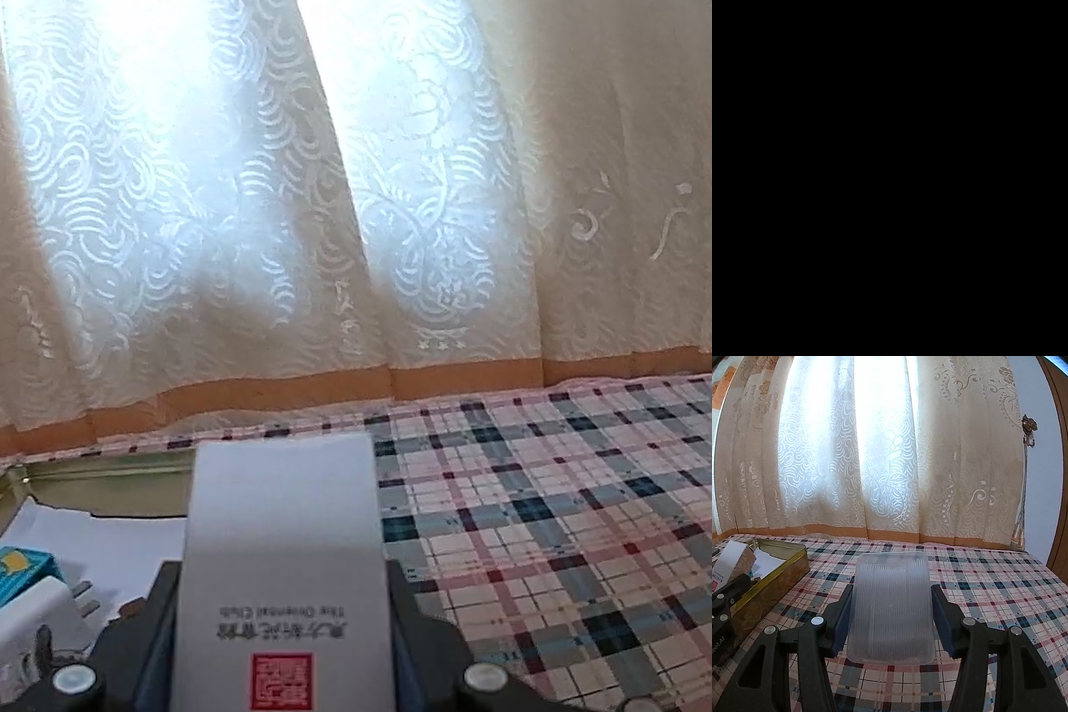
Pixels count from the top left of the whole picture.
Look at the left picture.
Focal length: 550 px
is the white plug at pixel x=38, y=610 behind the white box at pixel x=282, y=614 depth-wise yep
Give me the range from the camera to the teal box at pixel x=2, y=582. 20.5cm
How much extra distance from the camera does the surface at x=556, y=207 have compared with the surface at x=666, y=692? 29.5cm
